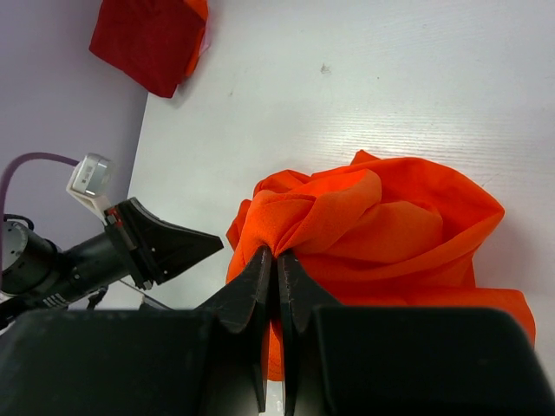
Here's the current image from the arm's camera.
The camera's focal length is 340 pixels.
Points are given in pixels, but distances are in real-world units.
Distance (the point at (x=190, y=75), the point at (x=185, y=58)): 1.6 inches.
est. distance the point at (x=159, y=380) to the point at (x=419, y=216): 8.5 inches.
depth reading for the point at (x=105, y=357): 1.2 inches.
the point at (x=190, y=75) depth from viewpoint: 27.7 inches.
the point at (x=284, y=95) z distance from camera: 21.3 inches.
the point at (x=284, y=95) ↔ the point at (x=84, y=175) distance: 12.6 inches.
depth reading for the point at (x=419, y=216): 8.8 inches.
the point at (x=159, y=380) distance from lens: 1.4 inches.
